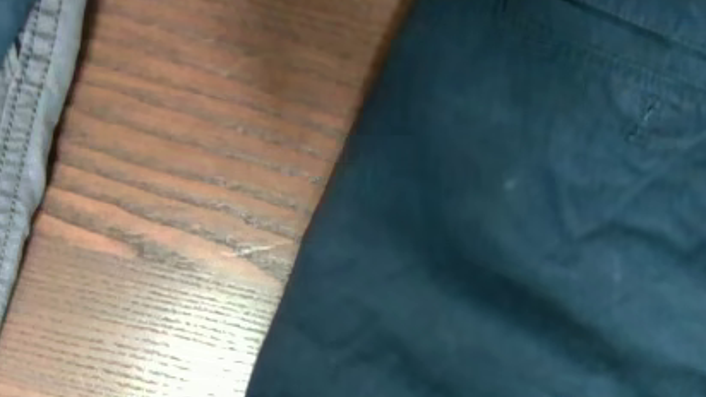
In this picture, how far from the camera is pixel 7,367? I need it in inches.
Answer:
About 8.7 inches.
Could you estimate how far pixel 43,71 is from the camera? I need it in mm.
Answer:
I'd estimate 196 millimeters.
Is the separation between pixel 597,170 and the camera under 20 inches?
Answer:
yep
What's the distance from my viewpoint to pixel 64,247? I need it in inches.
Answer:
8.6 inches from the camera.
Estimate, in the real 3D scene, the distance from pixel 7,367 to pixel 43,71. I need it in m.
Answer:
Just about 0.122 meters.
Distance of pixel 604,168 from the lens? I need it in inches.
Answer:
9.2 inches.
